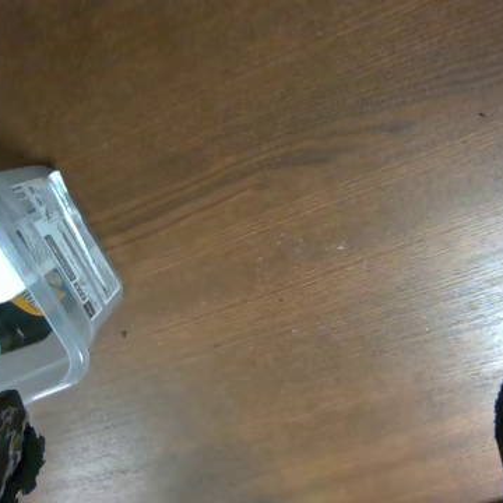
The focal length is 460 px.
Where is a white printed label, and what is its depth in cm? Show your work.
Position in the image: (31, 190)
Endpoints: (19, 183), (96, 317)
Size in the image = √((96 − 19)² + (317 − 183)²) = 155 px
Real size ≈ 9.0 cm
Distance from the camera = focal length × real size ÷ size in the image = 460 × 9.0 ÷ 155 = 26.7 cm
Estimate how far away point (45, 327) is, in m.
0.286
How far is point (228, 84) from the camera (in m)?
0.286
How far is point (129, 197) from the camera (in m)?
0.316
